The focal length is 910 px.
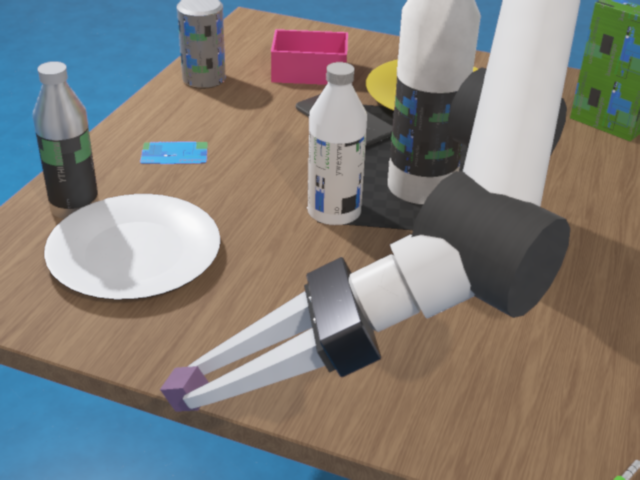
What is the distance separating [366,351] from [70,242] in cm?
48.6

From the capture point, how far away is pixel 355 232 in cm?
107.9

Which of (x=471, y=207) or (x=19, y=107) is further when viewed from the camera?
(x=19, y=107)

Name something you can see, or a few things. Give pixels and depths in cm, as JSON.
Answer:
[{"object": "bin", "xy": [306, 62], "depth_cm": 136.1}, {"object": "can", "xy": [201, 43], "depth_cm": 131.2}]

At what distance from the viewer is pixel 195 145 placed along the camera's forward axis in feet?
4.027

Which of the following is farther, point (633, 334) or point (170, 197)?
point (170, 197)

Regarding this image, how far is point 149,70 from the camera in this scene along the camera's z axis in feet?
9.226

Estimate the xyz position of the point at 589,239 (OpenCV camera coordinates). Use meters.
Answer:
(0.322, -0.001, 1.080)

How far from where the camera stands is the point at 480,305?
0.979 meters

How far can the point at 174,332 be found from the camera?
0.932m

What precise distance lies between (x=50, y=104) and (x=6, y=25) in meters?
2.256

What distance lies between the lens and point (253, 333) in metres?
0.745

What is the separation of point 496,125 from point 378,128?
1.804ft

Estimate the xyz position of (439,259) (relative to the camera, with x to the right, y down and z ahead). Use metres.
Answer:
(0.090, 0.015, 0.681)

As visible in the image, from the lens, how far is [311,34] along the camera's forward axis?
55.72 inches

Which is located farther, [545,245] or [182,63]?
[182,63]

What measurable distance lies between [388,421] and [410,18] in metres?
0.447

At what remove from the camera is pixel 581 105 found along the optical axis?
1293 mm
